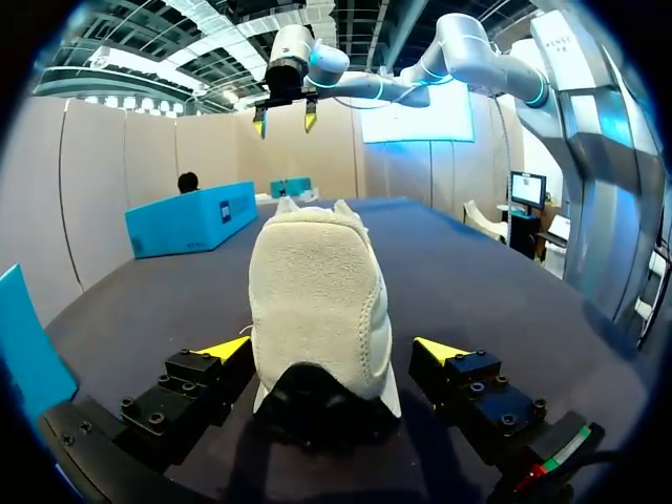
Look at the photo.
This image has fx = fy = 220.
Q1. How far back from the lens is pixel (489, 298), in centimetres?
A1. 21.4 centimetres.

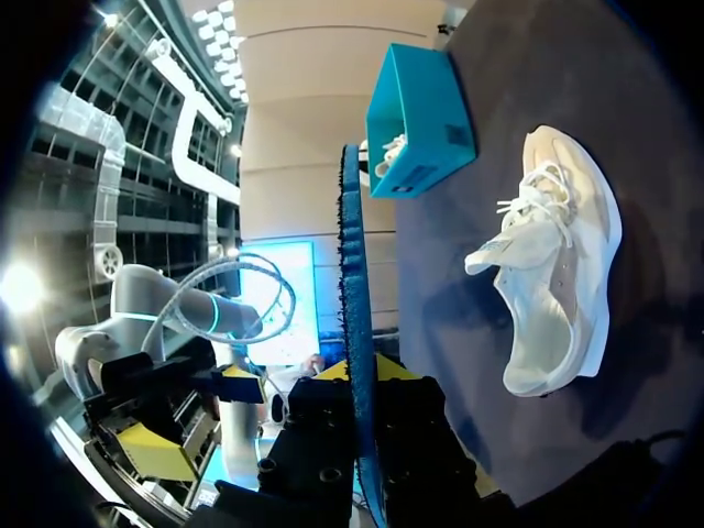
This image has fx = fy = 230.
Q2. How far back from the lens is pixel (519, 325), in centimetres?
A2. 20.2 centimetres.

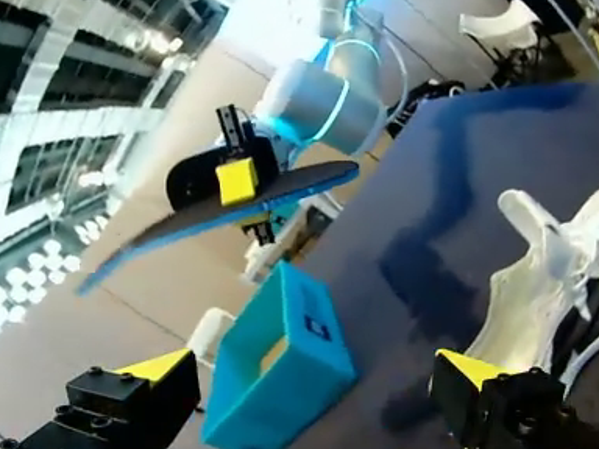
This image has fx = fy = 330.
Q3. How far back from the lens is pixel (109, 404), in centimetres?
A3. 6.2 centimetres.

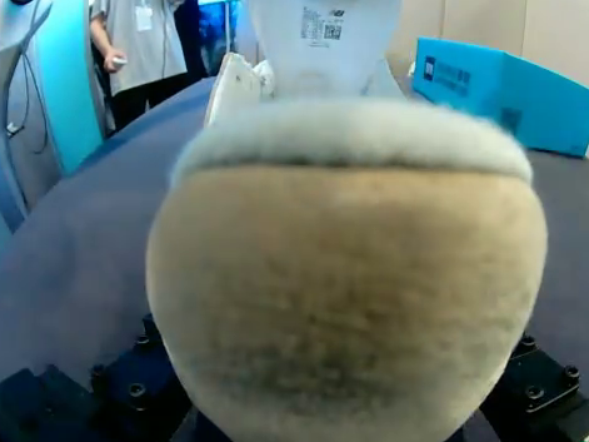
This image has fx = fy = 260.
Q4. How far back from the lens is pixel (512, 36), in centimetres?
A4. 116.1 centimetres.

